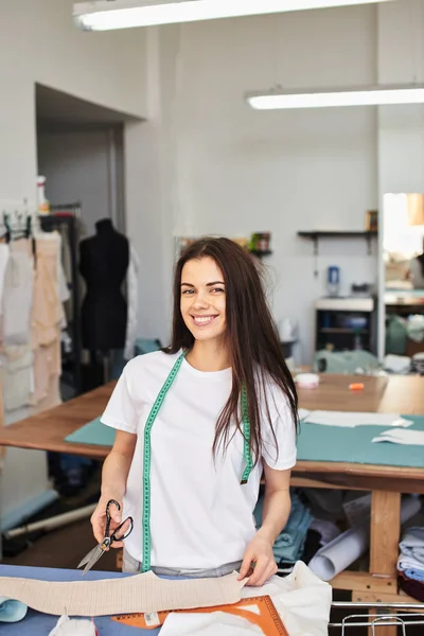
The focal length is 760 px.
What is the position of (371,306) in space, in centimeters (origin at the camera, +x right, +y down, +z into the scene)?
(127, -9, 601)

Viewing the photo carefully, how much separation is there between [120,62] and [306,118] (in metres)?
1.68

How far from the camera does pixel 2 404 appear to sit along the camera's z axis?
3.90 metres

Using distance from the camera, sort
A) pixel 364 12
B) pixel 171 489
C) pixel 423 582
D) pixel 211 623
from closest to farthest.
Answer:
1. pixel 211 623
2. pixel 171 489
3. pixel 423 582
4. pixel 364 12

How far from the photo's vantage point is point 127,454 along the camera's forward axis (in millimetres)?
1763

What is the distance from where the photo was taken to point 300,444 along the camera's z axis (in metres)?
2.57

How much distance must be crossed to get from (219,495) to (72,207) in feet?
12.7

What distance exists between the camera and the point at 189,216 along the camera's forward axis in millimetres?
6785

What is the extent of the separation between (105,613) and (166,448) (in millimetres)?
371

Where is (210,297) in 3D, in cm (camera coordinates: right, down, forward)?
(0, -5, 166)

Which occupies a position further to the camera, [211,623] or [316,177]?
[316,177]

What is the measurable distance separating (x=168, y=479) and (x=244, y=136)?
537 centimetres

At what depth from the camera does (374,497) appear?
7.88ft

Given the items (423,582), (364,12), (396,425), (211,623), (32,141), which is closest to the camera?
(211,623)

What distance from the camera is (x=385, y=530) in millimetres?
2400

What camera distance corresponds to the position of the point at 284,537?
2549 mm

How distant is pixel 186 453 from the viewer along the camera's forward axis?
1.64m

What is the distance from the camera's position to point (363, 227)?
6348 mm

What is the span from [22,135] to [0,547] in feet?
7.46

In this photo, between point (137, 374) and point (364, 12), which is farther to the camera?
point (364, 12)

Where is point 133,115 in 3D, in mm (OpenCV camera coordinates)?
(-622, -1598, 5949)

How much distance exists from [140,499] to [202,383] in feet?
0.96

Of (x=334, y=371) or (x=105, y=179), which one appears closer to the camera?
(x=334, y=371)
